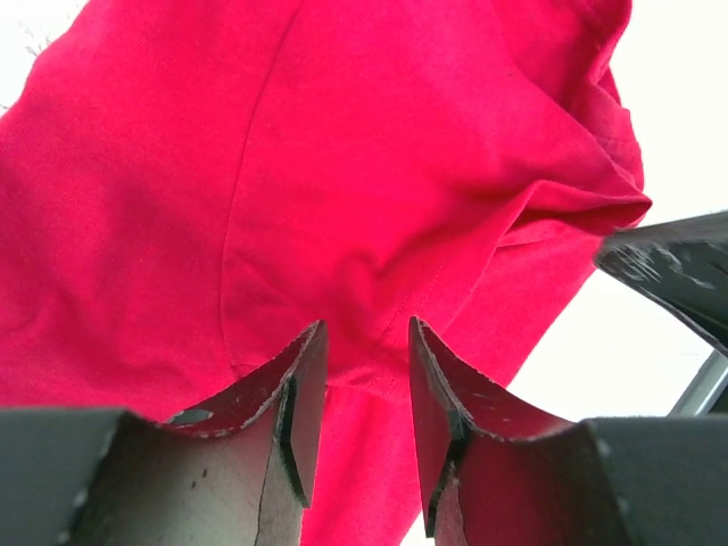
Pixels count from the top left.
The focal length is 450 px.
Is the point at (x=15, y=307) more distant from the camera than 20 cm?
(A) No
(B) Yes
(A)
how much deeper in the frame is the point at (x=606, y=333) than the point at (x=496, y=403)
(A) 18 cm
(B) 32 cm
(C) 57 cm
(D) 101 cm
(A)
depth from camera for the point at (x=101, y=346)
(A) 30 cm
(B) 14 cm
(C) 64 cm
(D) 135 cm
(B)
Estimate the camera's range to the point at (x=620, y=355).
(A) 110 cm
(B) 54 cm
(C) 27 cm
(C)
